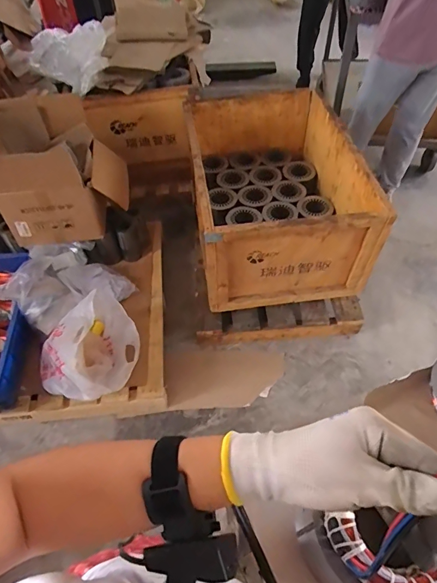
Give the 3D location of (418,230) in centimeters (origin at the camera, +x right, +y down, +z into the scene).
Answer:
(116.5, -35.8, 225.2)

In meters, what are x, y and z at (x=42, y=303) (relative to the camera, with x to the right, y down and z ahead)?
(-0.695, 0.046, 1.527)

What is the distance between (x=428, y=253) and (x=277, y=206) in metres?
0.935

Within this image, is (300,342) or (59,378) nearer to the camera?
(59,378)

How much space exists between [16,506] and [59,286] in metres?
1.400

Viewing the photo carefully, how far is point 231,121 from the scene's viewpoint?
6.085ft

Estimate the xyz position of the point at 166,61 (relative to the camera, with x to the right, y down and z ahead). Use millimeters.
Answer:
(-268, -1184, 1985)

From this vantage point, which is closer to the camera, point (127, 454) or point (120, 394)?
point (127, 454)

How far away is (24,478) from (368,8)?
2315 mm

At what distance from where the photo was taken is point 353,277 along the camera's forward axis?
1.479 metres

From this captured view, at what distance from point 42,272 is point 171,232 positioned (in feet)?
2.133

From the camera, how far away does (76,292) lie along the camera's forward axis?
59.79 inches

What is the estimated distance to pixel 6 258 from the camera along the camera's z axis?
1.652 meters

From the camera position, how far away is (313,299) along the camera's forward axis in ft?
5.264

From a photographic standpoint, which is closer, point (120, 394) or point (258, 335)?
point (120, 394)

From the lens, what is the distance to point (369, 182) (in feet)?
4.489

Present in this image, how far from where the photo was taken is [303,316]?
1.641 metres

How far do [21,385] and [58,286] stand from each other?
409 millimetres

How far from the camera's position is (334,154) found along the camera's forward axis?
1.629m

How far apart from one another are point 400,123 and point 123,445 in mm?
2136

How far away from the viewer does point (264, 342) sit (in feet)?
5.504

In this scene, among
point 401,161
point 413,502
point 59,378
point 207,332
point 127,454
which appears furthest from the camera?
point 401,161

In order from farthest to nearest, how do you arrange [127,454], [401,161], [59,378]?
1. [401,161]
2. [59,378]
3. [127,454]
